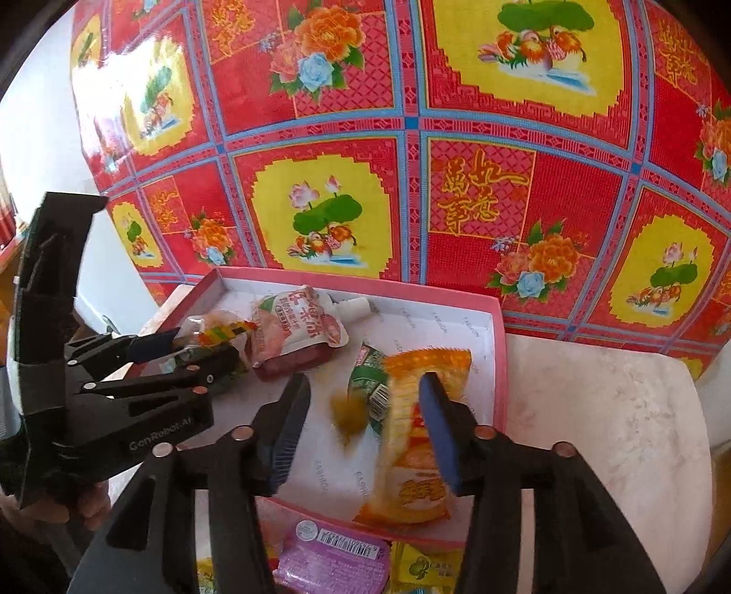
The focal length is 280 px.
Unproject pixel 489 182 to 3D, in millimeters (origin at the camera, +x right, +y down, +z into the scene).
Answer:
(74, -75, 146)

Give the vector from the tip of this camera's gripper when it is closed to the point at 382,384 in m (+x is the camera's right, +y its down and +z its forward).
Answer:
(0.008, 0.007, 0.023)

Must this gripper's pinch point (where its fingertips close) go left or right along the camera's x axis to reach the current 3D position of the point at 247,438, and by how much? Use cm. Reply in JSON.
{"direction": "left", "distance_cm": 3.6}

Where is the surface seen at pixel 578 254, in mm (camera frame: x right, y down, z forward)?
(148, -36, 153)

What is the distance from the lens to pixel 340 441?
16.1cm

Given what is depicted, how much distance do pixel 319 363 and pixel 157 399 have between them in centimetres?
12.2

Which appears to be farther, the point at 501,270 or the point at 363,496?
the point at 501,270

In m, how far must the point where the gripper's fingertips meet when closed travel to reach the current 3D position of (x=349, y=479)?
0.068

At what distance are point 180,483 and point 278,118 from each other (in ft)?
0.653

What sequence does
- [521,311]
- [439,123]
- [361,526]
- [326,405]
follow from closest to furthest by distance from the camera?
[361,526] < [439,123] < [326,405] < [521,311]

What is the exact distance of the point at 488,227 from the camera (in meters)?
0.167

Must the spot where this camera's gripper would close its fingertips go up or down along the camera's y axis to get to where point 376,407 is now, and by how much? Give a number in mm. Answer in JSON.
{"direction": "down", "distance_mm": 19}

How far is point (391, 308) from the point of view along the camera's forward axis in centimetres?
23.2

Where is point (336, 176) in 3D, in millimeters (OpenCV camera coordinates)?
(-20, -86, 173)

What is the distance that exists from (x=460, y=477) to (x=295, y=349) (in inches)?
5.54

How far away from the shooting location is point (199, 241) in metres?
0.250

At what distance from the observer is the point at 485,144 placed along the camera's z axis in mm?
131

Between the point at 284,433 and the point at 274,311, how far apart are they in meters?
0.141

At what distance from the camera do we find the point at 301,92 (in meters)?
0.134

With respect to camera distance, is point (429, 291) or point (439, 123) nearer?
point (439, 123)

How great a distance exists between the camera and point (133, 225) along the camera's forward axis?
0.857 feet

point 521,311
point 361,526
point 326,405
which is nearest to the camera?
point 361,526

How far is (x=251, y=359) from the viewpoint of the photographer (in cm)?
18.6

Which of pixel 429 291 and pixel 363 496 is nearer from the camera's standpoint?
pixel 363 496

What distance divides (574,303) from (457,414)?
0.167 metres

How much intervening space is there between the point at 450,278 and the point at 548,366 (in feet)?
0.350

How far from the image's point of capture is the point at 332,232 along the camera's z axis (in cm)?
20.6
